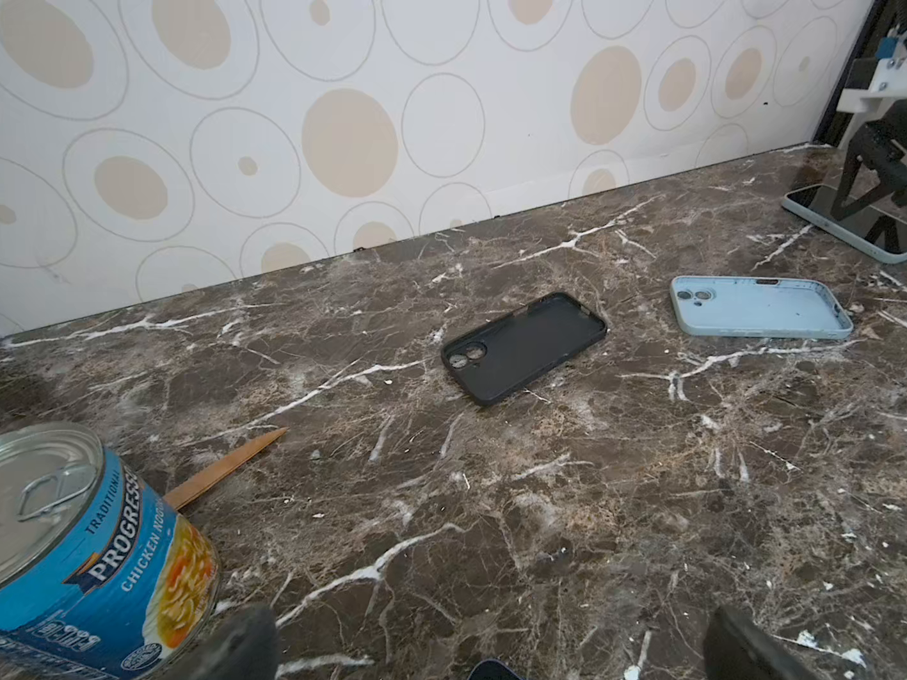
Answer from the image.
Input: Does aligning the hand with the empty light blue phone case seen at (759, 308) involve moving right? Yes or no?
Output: yes
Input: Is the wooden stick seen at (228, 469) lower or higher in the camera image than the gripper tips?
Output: higher
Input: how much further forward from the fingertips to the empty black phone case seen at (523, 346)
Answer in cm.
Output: 30.4 cm
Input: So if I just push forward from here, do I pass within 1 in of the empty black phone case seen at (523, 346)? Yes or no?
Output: no
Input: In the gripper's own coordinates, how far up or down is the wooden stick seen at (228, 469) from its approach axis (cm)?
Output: 10.9 cm down
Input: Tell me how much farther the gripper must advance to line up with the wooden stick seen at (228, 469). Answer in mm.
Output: 199 mm
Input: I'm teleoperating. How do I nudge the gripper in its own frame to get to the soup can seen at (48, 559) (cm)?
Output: 17.5 cm left, 4.8 cm down and 6.5 cm forward
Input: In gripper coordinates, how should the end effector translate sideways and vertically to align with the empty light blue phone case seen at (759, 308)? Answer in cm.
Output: 26.5 cm right and 3.8 cm down
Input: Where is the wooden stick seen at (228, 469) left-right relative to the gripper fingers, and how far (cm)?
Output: 19.1 cm left
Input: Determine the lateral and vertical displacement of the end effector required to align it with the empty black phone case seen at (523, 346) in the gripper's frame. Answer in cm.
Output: 3.5 cm right and 6.0 cm down
